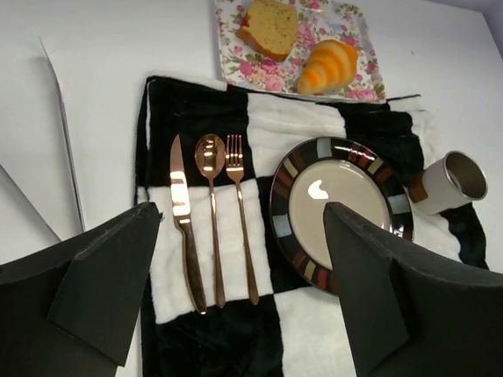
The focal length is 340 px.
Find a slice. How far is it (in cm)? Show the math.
Position in the image: (269, 25)
Opposite edges: (245, 15), (297, 39)
Apparent span = √((297 − 245)² + (39 − 15)²) = 57 px
Physical span ≈ 9.0 cm
Distance from the camera = focal length × physical span ÷ apparent span = 340 × 9.0 ÷ 57 = 53.7 cm
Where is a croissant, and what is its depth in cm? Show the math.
Position in the image: (331, 67)
Opposite edges: (307, 61), (352, 82)
Apparent span = √((352 − 307)² + (82 − 61)²) = 50 px
Physical span ≈ 8.1 cm
Distance from the camera = focal length × physical span ÷ apparent span = 340 × 8.1 ÷ 50 = 55.1 cm
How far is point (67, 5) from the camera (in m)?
0.463
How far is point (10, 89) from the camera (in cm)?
39.9
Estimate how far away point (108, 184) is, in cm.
39.7
